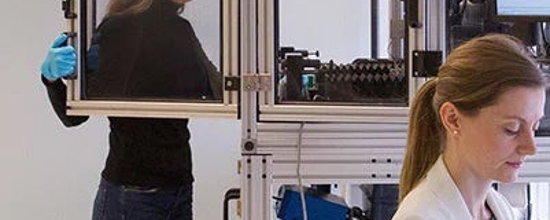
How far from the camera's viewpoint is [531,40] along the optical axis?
357 cm

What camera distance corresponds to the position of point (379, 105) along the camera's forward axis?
3.44m

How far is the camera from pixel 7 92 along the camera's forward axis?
467 centimetres

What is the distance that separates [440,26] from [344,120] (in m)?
0.31

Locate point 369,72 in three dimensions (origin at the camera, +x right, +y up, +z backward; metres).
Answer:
(0.22, 0.09, -3.48)

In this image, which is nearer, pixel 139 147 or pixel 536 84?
pixel 536 84

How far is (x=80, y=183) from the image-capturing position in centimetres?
470

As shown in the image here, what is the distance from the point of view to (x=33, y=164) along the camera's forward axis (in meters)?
4.70

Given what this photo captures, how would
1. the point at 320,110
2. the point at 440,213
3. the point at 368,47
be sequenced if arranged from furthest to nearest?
the point at 368,47 > the point at 320,110 > the point at 440,213

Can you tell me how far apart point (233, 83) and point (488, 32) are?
654 millimetres

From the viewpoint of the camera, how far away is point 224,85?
11.3ft

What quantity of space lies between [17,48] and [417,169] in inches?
101

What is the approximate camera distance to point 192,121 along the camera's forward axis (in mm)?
4595

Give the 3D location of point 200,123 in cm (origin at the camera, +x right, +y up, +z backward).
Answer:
(-23, -4, -461)

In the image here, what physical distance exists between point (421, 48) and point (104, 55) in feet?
2.51

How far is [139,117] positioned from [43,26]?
47.7 inches

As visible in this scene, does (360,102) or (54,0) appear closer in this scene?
(360,102)

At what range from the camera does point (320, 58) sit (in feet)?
12.2

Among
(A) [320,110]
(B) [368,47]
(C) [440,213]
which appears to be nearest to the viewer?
(C) [440,213]

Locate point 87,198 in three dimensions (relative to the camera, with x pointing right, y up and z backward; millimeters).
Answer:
(-599, -283, -4704)

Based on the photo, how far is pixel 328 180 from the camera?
3.46 metres

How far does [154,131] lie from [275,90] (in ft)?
1.07
